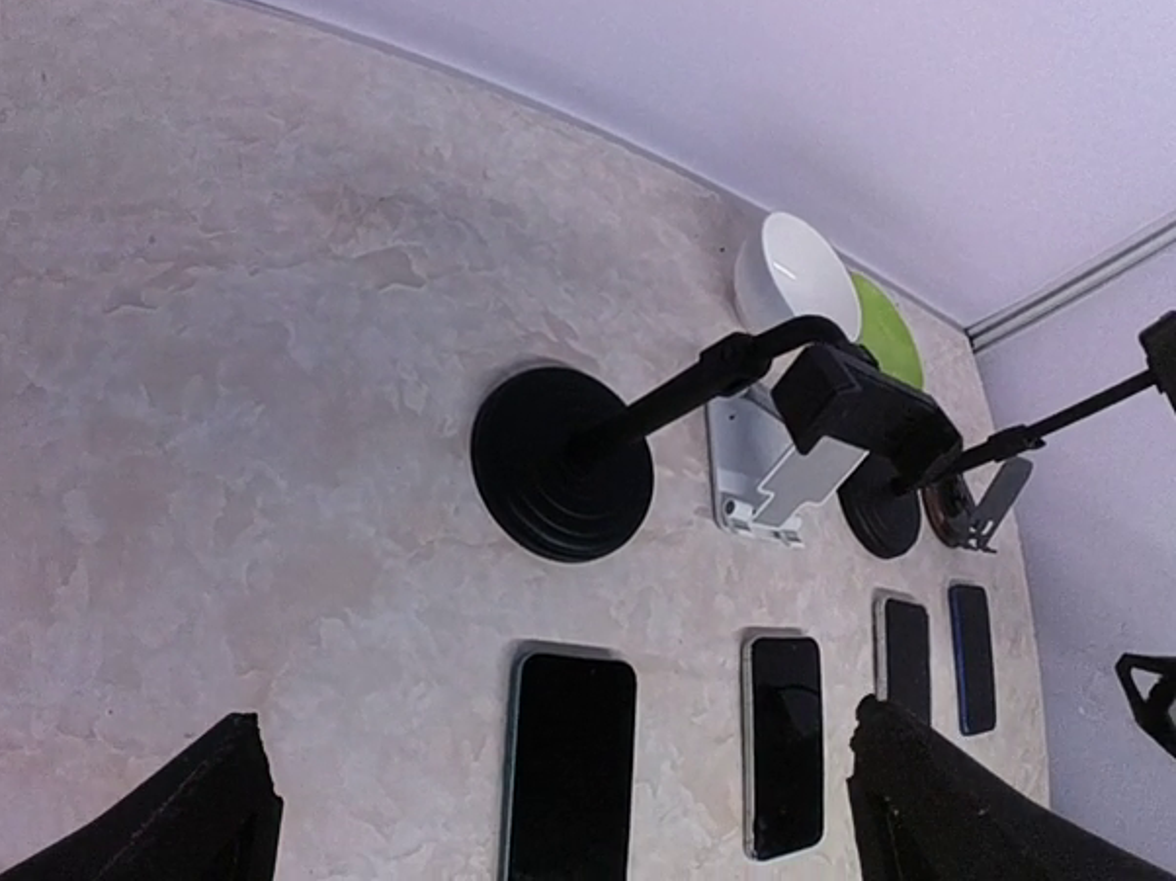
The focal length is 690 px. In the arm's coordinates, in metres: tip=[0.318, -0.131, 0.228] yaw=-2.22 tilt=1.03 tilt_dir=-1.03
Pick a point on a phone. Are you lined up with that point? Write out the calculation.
Phone: pixel (782, 713)
Going straight down, the gripper lands at: (292, 731)
Gap right in the picture ≈ 0.296 m
Gap up in the picture ≈ 0.005 m
Picture right, in the arm's axes = (cos(yaw), sin(yaw)) = (cos(-2.22), sin(-2.22)) = (-0.605, -0.797)
Picture up, in the arm's axes = (-sin(yaw), cos(yaw)) = (0.797, -0.605)
Move = gap right × picture right + gap up × picture up = 0.296 × (-0.605, -0.797) + 0.005 × (0.797, -0.605) = (-0.175, -0.239) m
New position = tip + move = (0.318, -0.131) + (-0.175, -0.239) = (0.143, -0.370) m
Distance to move = √((-0.175)² + (-0.239)²) = 0.296 m
Lined up (within 0.02 m)? 0.296 ≥ 0.02, so no
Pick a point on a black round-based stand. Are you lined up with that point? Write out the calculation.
Black round-based stand: pixel (565, 510)
Going straight down, the gripper lands at: (292, 731)
Gap right in the picture ≈ 0.131 m
Gap up in the picture ≈ 0.119 m
Picture right, in the arm's axes = (cos(yaw), sin(yaw)) = (cos(-2.22), sin(-2.22)) = (-0.605, -0.797)
Picture up, in the arm's axes = (-sin(yaw), cos(yaw)) = (0.797, -0.605)
Move = gap right × picture right + gap up × picture up = 0.131 × (-0.605, -0.797) + 0.119 × (0.797, -0.605) = (0.016, -0.176) m
New position = tip + move = (0.318, -0.131) + (0.016, -0.176) = (0.334, -0.307) m
Distance to move = √(0.016² + (-0.176)²) = 0.177 m
Lined up (within 0.02 m)? 0.177 ≥ 0.02, so no
